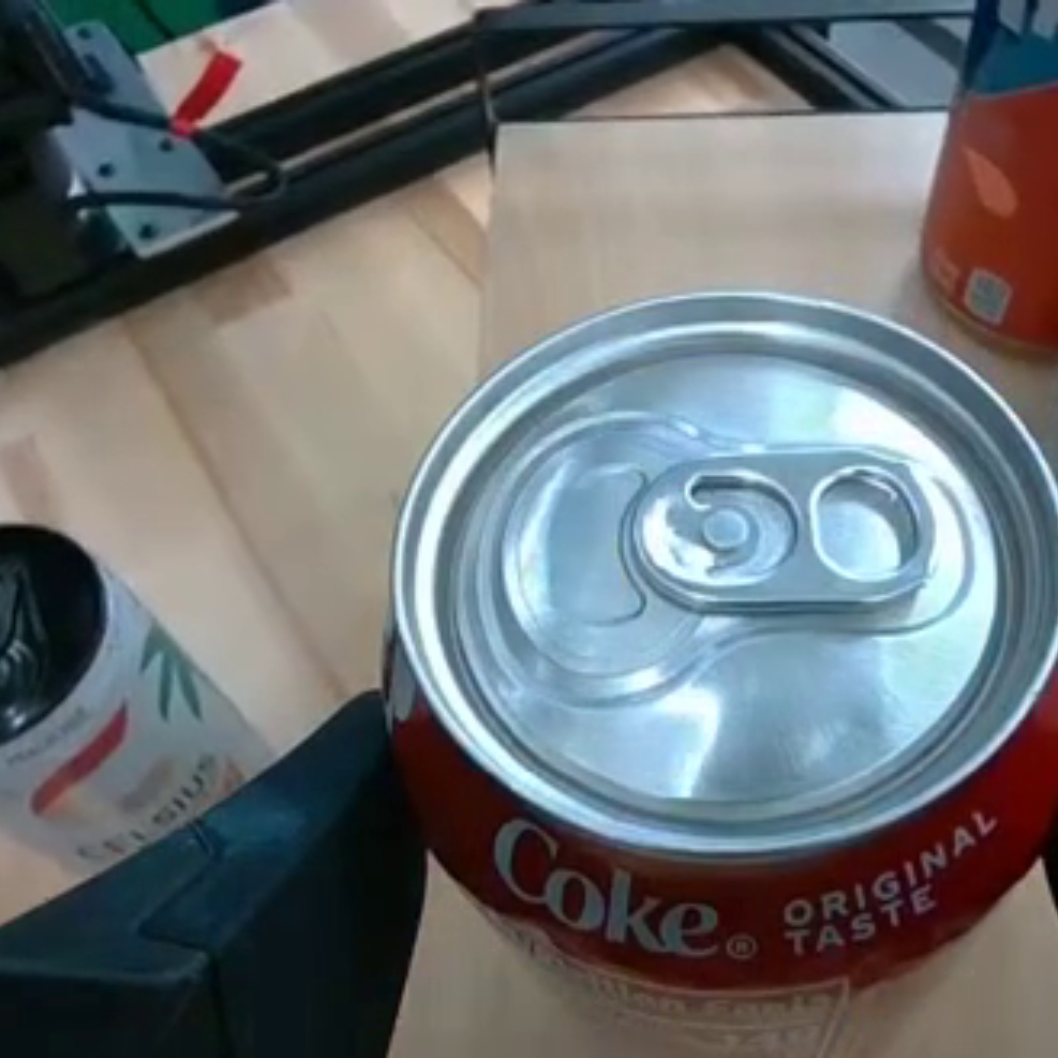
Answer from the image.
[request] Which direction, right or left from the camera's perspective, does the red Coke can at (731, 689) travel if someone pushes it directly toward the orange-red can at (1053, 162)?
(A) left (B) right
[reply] (B) right
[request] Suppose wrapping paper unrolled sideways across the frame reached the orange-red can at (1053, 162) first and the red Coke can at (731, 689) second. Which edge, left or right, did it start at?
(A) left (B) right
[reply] (B) right
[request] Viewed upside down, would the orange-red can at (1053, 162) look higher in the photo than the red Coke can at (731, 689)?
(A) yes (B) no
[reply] (B) no
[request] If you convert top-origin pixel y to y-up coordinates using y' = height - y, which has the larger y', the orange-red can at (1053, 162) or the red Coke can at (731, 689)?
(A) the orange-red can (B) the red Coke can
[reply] (A) the orange-red can
